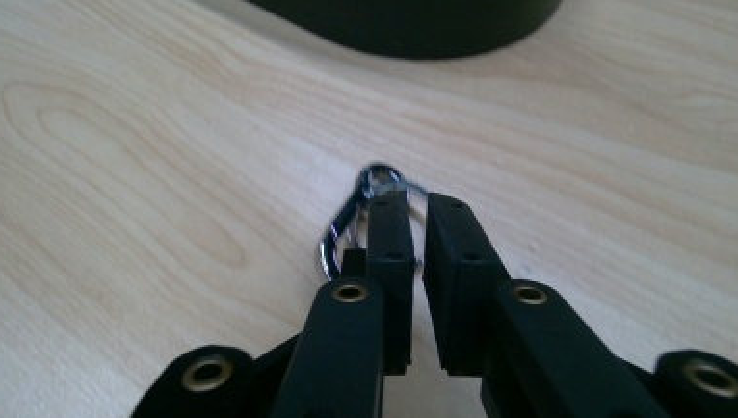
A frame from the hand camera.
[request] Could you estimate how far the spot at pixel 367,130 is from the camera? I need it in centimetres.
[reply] The depth is 15.5 centimeters.
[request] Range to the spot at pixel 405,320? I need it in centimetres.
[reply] Roughly 7.7 centimeters.
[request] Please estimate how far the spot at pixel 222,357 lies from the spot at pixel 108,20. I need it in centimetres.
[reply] They're about 18.4 centimeters apart.
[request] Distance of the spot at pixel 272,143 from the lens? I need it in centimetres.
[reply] 15.2 centimeters, roughly.
